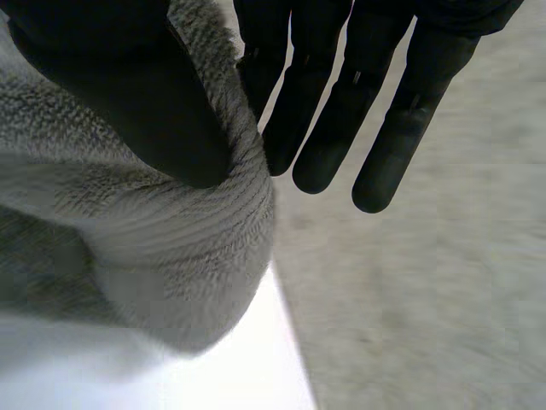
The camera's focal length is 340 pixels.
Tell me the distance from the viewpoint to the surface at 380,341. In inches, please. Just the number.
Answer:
19.2
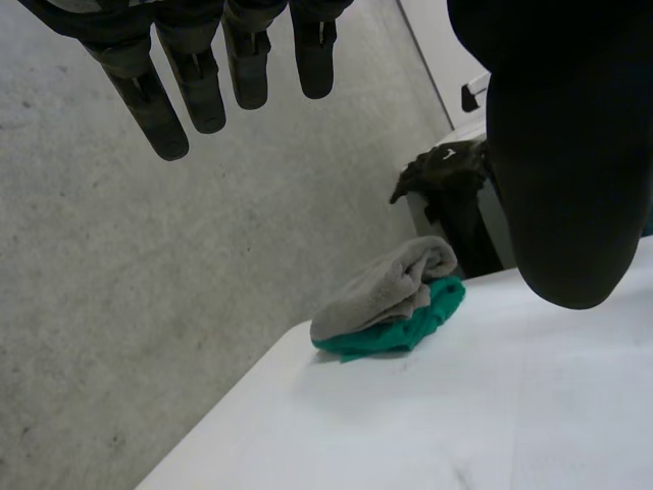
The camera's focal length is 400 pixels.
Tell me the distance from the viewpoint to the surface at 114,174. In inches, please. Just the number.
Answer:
28.1
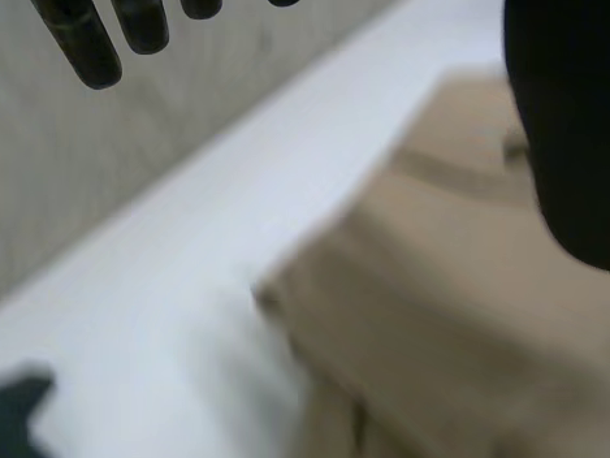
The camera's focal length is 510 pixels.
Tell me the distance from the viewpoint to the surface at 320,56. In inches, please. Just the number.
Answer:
28.5
